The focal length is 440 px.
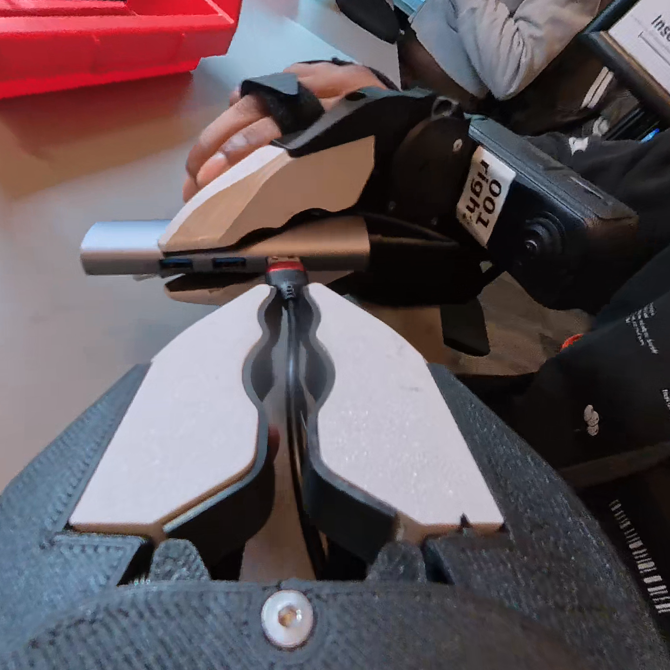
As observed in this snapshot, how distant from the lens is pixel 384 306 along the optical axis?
33.1 cm

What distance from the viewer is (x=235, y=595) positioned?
0.170 feet

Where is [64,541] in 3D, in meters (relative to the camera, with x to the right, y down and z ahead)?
(-0.038, 0.029, 0.059)

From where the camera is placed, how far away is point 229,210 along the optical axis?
0.15m

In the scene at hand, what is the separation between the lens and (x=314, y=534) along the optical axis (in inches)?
8.27

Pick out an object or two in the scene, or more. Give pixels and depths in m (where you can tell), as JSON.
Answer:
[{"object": "black usb cable", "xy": [291, 363]}, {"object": "grey hub", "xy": [269, 245], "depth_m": 0.157}]

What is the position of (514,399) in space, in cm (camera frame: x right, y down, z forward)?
(13.3, 4.8, 34.7)

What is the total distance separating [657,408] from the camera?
0.25 meters

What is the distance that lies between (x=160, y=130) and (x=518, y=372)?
1.62 metres

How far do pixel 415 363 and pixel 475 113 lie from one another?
1.12 m

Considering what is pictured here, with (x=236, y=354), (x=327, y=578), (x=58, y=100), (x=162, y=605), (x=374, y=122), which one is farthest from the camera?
(x=58, y=100)

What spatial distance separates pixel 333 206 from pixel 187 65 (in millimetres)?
269

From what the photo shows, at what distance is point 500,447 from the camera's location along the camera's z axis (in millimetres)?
80

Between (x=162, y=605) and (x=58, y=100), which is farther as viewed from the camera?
(x=58, y=100)

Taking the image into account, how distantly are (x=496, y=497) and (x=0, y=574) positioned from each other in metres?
0.07

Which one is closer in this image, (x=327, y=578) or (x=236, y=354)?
(x=236, y=354)

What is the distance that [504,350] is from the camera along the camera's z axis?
5.736ft

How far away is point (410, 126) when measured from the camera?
181mm
